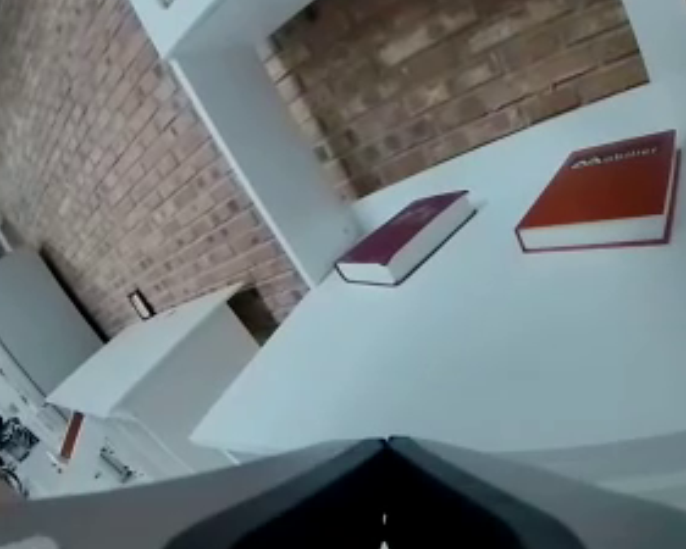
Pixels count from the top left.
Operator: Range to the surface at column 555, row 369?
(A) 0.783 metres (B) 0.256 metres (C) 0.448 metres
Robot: (B)
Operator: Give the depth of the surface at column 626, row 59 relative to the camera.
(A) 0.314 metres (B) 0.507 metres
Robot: (B)
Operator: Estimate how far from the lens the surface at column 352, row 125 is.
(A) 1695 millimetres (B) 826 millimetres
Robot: (B)
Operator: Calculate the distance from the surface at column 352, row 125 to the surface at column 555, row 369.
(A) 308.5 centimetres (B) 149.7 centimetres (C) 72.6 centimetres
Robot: (C)
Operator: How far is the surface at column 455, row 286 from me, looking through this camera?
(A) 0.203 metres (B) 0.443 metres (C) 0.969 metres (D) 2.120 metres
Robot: (B)
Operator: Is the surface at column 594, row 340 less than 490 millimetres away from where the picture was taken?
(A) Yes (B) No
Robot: (A)
